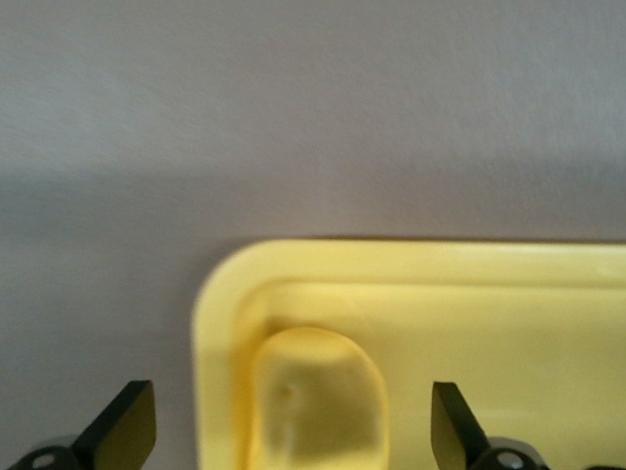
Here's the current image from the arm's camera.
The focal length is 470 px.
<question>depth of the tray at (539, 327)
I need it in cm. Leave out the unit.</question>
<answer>20.5</answer>
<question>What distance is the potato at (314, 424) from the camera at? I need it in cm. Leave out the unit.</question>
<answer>18.9</answer>
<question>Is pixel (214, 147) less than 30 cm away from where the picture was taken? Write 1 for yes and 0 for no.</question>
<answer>1</answer>
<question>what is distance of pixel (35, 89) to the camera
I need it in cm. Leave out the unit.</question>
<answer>21.0</answer>
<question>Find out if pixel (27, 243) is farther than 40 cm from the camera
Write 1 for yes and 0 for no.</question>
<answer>0</answer>
